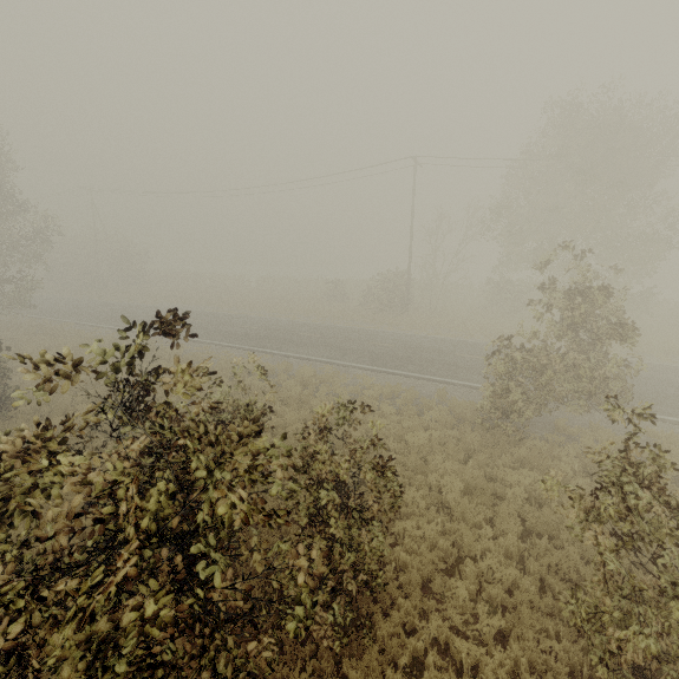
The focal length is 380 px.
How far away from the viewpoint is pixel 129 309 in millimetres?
32902

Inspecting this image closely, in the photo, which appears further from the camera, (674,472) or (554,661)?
(674,472)

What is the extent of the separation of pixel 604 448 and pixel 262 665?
4.94 m

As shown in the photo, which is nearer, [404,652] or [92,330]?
[404,652]

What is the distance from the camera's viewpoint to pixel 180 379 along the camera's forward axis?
3790 mm

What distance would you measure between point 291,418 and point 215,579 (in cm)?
1047

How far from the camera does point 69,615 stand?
2.49 metres

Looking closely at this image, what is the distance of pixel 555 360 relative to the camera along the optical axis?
10763 millimetres

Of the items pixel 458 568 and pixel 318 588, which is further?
pixel 458 568

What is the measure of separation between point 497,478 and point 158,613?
10.0 metres

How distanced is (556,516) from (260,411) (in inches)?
280

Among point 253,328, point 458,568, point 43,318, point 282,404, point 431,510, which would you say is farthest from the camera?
point 43,318

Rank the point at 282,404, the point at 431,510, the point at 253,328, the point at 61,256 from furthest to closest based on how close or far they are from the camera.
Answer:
1. the point at 61,256
2. the point at 253,328
3. the point at 282,404
4. the point at 431,510

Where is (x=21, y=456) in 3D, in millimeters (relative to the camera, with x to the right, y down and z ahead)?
(-3277, 1206, 3908)

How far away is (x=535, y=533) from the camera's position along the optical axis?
29.7ft

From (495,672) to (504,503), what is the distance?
3519mm

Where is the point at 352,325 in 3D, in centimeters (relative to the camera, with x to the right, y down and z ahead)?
(95, -105, 2793)

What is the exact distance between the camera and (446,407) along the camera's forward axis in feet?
46.6

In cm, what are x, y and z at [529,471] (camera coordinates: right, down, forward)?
(520, 362, 1041)

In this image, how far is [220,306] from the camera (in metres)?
34.5

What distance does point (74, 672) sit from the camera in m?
2.53
